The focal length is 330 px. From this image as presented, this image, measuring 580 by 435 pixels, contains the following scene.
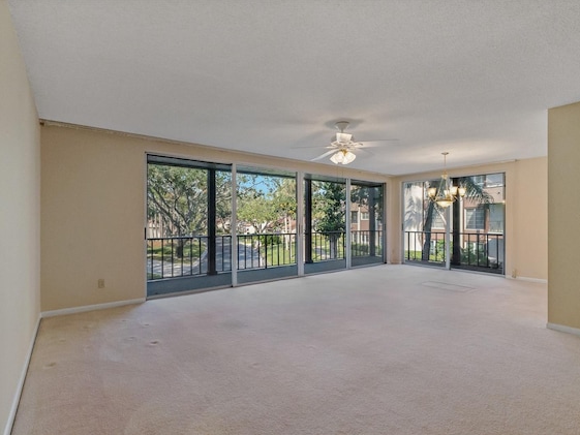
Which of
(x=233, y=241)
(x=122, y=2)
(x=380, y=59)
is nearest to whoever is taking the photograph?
(x=122, y=2)

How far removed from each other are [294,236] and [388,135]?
3194mm

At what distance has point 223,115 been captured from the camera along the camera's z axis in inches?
141

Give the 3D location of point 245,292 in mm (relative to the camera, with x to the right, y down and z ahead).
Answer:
(-695, 1177, 5075)

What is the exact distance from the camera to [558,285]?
3.34 metres

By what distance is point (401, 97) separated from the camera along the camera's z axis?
121 inches

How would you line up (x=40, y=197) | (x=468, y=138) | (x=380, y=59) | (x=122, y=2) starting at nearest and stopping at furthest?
1. (x=122, y=2)
2. (x=380, y=59)
3. (x=40, y=197)
4. (x=468, y=138)

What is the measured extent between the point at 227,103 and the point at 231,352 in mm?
2345

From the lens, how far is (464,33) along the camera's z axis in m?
2.03

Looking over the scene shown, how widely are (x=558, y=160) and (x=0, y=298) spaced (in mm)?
4685

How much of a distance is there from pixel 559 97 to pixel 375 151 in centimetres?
252

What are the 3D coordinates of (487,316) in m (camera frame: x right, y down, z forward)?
(2.30, 1.16, 3.80)

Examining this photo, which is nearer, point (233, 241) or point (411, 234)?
point (233, 241)

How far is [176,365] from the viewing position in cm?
256

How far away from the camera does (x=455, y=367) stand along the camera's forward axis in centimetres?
249

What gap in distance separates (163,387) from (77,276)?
8.56 ft

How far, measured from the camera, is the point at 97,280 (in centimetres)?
421

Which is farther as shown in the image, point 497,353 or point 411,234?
point 411,234

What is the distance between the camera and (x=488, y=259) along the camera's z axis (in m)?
6.94

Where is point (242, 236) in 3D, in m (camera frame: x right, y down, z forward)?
(-0.92, 0.36, 6.28)

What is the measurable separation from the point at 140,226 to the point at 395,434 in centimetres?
402

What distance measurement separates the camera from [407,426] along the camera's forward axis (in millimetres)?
1795
